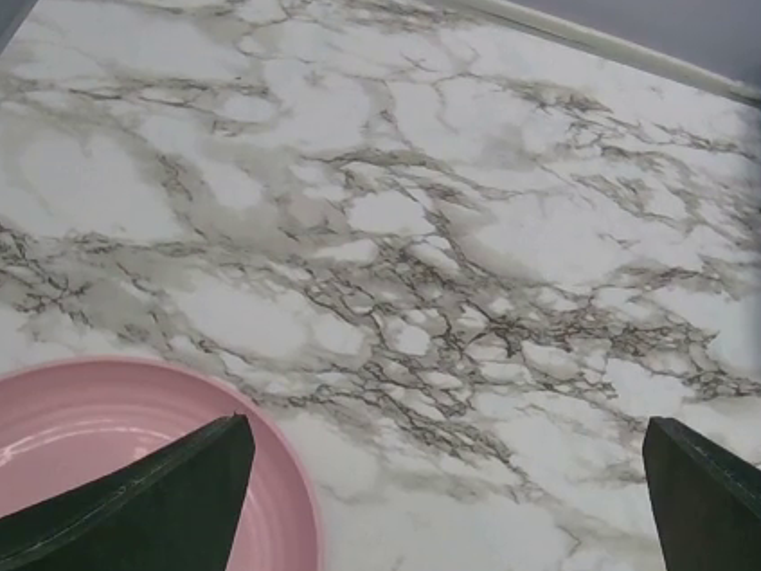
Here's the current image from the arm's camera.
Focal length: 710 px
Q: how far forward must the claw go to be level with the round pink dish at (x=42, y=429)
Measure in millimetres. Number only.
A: 109
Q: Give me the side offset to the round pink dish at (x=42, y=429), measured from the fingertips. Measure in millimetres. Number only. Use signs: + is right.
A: -207
